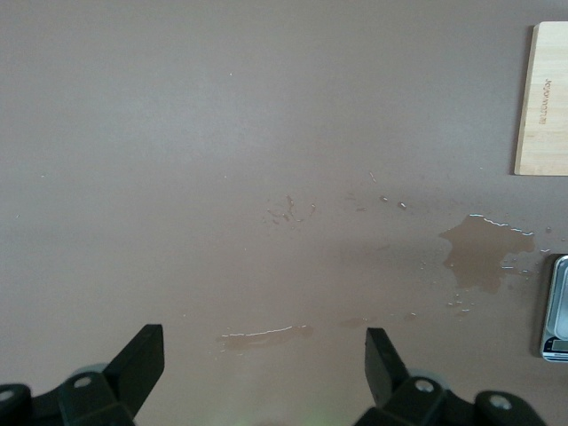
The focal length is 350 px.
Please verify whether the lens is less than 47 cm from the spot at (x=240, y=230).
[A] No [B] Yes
[A] No
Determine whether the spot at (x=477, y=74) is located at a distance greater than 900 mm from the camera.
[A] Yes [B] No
[B] No
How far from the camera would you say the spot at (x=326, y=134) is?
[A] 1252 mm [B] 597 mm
[B] 597 mm
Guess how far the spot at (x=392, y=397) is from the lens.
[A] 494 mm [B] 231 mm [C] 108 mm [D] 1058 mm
[C] 108 mm
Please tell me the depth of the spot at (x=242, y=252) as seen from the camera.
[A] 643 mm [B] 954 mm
[A] 643 mm
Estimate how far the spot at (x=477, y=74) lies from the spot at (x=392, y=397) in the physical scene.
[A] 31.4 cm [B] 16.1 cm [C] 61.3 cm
[C] 61.3 cm
